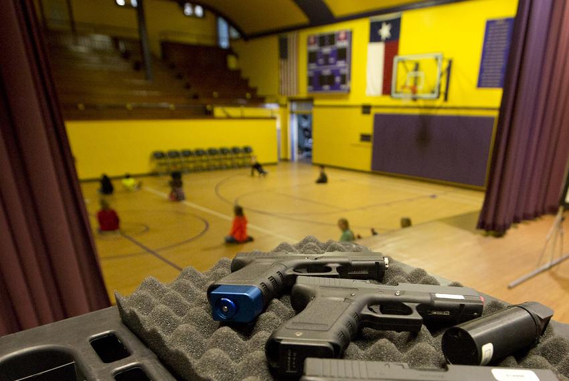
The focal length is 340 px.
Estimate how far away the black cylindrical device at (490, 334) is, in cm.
89.8
